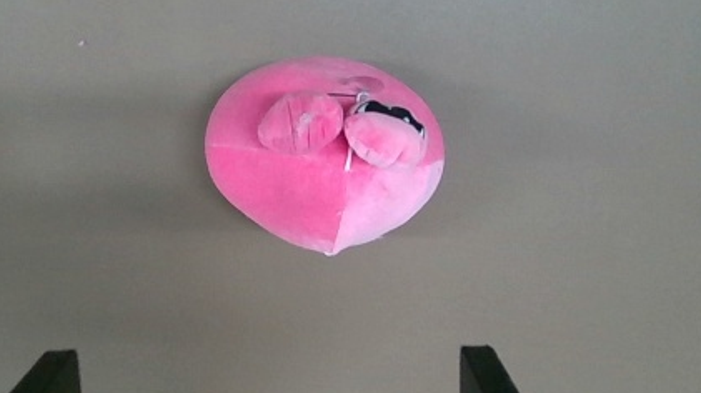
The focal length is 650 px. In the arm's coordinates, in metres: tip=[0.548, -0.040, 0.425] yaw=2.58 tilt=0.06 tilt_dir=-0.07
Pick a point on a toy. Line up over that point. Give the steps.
Toy: at (327, 154)
Where the gripper would land: (314, 158)
Gap right in the picture ≈ 0.009 m
Gap up in the picture ≈ 0.003 m
Picture right, in the arm's axes = (cos(yaw), sin(yaw)) = (cos(2.58), sin(2.58)) = (-0.846, 0.533)
Picture up, in the arm's axes = (-sin(yaw), cos(yaw)) = (-0.533, -0.846)
Move = gap right × picture right + gap up × picture up = 0.009 × (-0.846, 0.533) + 0.003 × (-0.533, -0.846) = (-0.009, 0.002) m
New position = tip + move = (0.548, -0.040) + (-0.009, 0.002) = (0.539, -0.038) m
Length of the move = √((-0.009)² + 0.002²) = 0.009 m
Lined up to begin with (within 0.02 m)? 0.009 < 0.02, so yes
